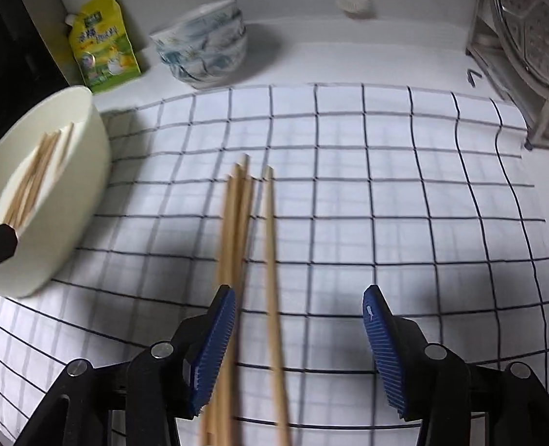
Depth comparison between the surface at 217,96 and the surface at 155,265: which is farther?
surface at 217,96
Depth comparison between the surface at 235,7 and the surface at 87,79: which is farther?
surface at 87,79
Depth comparison between the surface at 461,301 and the surface at 489,414: which is farther?
surface at 461,301
Depth estimate for the surface at 471,52, please. Give it in inches.
12.6
How far apart, point to point, are the surface at 87,79 and the surface at 489,414 in inches?
25.0
